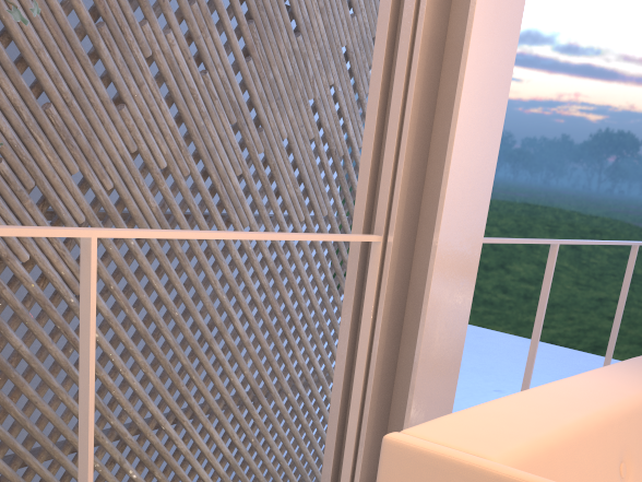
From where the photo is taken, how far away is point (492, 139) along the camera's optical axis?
1.50 metres

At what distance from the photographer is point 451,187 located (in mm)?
1419

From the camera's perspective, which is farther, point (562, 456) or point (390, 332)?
point (390, 332)

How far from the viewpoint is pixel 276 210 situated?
3.95 metres

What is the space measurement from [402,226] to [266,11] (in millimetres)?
2409

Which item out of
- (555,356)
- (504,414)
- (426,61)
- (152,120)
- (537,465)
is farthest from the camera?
(555,356)

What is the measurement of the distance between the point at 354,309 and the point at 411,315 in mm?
95

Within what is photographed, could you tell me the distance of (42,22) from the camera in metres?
2.81

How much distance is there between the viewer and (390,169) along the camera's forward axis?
1.46 metres

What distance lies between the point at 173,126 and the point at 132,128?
0.20 metres

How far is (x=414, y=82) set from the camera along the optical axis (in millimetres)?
1445

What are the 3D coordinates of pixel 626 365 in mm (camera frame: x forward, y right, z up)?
(1404, 477, -185)

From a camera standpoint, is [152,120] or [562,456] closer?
[562,456]

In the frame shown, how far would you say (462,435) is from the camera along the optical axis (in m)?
0.90

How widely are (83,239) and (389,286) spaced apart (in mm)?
583

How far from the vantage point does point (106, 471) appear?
125 inches

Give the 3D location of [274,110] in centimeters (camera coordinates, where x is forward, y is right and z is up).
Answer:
(385, -18, 47)

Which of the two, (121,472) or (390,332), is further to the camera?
(121,472)

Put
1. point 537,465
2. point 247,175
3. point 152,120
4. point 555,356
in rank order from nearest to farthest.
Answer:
point 537,465, point 152,120, point 247,175, point 555,356

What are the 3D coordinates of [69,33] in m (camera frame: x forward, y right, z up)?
(2.90, -0.70, 0.54)

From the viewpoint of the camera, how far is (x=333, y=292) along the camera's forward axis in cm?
448

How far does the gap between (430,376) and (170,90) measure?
208cm

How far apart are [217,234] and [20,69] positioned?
1856mm
